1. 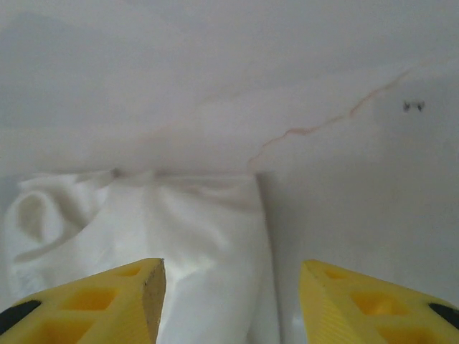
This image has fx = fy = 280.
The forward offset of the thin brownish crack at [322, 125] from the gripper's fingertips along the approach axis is 1.6 inches.
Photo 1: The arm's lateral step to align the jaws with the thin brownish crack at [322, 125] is 1.4 inches to the right.
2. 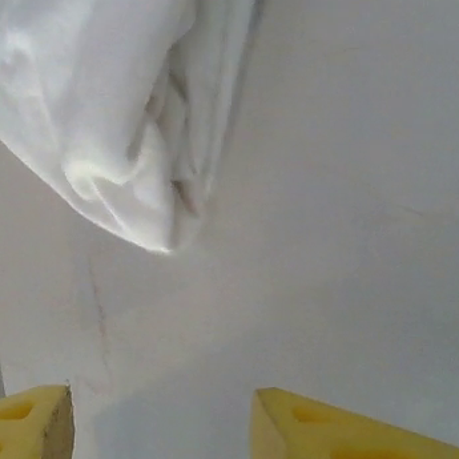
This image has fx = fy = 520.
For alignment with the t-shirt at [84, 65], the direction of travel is left.
